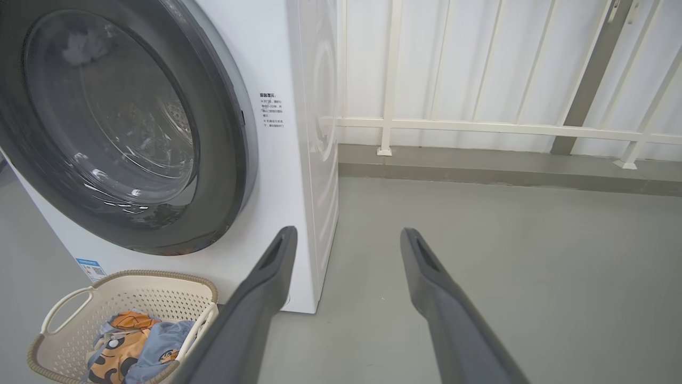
Comparing the spot at pixel 334,318 and the spot at pixel 181,330, the smaller distance from the camera belongs to the spot at pixel 181,330.
When the spot at pixel 300,284 and the spot at pixel 512,61 are compared by distance to the camera, the closer is the spot at pixel 300,284.
The estimated depth of the spot at pixel 572,182 from the camera is 1116mm.
The camera is separated from the spot at pixel 365,43 by 1086mm.
In the real scene, the spot at pixel 572,182 and the spot at pixel 512,61 are separated by 578mm, point to point.
